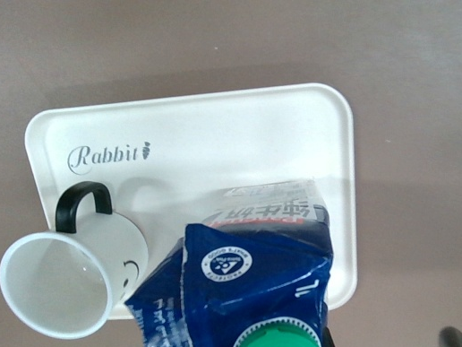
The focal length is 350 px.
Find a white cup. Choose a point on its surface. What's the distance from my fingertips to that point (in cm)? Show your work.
Where the fingertips would meet: pixel (257, 342), depth ≈ 16.4 cm
White cup: pixel (64, 277), depth ≈ 32.9 cm
Forward = object depth - fingertip depth = 32.9 - 16.4 = 16.5 cm
Right of the fingertips ≈ -19.6 cm
Down from the fingertips ≈ -0.2 cm
Total distance = √(forward² + right² + down²) = √(16.5² + (-19.6)² + (-0.2)²) = 25.6 cm
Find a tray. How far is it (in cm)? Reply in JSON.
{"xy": [168, 154], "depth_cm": 32.8}
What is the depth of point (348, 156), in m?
0.318
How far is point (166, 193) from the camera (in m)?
0.339
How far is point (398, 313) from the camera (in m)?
0.369
